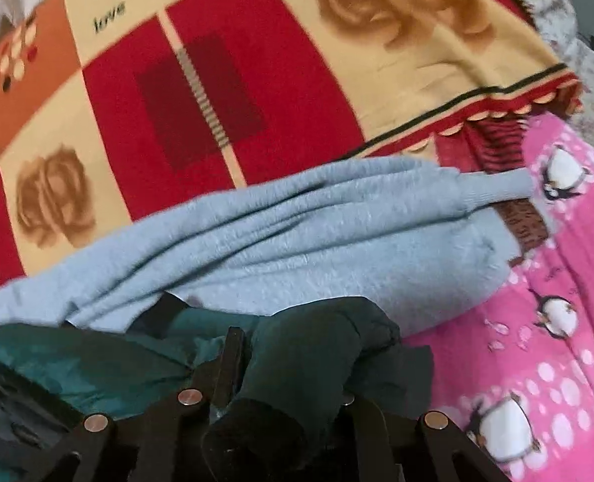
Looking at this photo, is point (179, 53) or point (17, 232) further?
point (17, 232)

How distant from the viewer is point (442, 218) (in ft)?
0.784

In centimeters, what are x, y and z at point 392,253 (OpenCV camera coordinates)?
(8.1, 1.0, 25.3)

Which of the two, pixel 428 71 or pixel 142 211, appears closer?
pixel 428 71

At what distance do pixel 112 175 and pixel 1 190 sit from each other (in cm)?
29.5

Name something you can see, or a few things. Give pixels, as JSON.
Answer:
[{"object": "jacket", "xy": [68, 355]}]

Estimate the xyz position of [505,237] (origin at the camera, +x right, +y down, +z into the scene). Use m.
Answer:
(0.164, -0.005, 0.201)

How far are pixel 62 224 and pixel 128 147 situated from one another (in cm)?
15.9

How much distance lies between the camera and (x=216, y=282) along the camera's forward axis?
300 mm

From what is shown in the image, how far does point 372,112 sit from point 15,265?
1.916 feet

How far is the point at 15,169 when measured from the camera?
335mm

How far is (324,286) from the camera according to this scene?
260 mm

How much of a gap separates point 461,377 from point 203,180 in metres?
0.295

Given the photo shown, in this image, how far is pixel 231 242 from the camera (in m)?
0.288

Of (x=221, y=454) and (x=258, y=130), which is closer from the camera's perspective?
(x=221, y=454)

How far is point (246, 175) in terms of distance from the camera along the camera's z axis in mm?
308

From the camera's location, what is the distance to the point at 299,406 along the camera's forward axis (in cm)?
6.5

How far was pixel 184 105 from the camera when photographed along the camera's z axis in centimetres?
29.8
